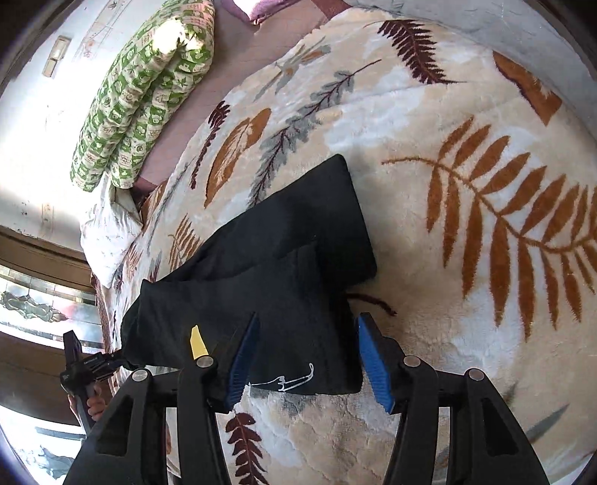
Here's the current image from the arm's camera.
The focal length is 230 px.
The actual distance between the pants @ (269, 284) and the white logo @ (287, 380) is close to 0.072 m.
Comparing how far the blanket @ (468, 281) and the yellow tag @ (197, 341) are from the camera, the farther is the yellow tag.
The pants @ (269, 284) appears at a camera distance of 0.169 m.
A straight line from the green patterned quilt roll @ (148, 92) to the blanket @ (468, 281) would be 0.570 m long.
Measured from the camera, the green patterned quilt roll @ (148, 92) sits behind the white logo @ (287, 380) by 0.185 m.
Depth-wise, of the spot at (459, 341) and the spot at (306, 218), the nearer is the spot at (459, 341).
Measured point to point, the yellow tag @ (197, 341) and the spot at (340, 321) are 0.163 m apart.
